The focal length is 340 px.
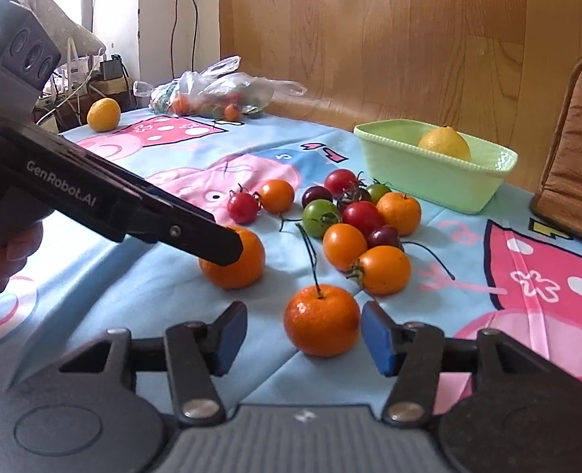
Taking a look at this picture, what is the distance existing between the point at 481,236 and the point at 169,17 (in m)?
0.893

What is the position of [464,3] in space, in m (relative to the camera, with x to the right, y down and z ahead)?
(0.242, -0.326, 0.361)

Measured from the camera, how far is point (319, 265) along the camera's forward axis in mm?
233

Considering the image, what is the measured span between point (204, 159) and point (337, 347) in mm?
317

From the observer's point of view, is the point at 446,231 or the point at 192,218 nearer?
the point at 192,218

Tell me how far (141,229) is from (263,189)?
0.165 metres

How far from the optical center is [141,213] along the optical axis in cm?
13.0

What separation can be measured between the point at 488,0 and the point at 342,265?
16.81 inches

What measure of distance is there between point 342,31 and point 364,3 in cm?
6.9

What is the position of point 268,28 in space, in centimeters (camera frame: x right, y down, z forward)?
(-5.0, -43.5, 63.5)

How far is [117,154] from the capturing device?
1.404 ft

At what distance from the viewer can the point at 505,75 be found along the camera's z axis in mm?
385

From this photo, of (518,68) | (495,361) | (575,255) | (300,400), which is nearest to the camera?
(495,361)

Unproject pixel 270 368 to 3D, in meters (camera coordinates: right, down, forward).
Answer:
(-0.010, 0.065, 0.163)

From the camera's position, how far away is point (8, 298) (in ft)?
0.617

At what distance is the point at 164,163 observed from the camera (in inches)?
15.47

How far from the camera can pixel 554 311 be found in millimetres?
183

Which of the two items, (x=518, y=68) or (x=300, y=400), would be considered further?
(x=518, y=68)

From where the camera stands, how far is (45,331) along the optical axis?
17.0cm

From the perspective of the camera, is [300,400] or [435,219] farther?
[435,219]

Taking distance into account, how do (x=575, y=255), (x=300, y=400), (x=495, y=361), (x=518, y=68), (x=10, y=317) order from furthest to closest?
(x=518, y=68) → (x=575, y=255) → (x=10, y=317) → (x=300, y=400) → (x=495, y=361)

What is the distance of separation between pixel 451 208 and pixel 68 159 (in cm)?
31.7

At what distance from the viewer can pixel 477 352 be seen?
0.078 meters
